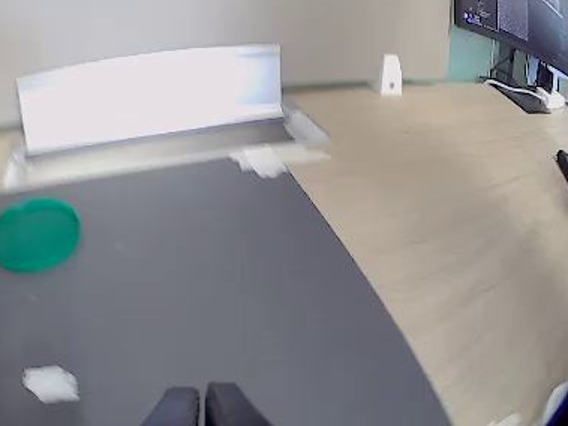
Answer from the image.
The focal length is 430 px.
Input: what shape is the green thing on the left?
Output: round, like a disc
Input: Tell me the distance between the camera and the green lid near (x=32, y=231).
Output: Around 0.289 metres.
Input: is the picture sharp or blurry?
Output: fairly blurry
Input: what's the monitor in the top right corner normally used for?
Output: it's used for showing what's on a computer.
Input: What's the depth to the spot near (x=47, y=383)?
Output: Around 0.173 metres.
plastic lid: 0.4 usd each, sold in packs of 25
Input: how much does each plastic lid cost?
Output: each plastic lid costs 0.4 usd.
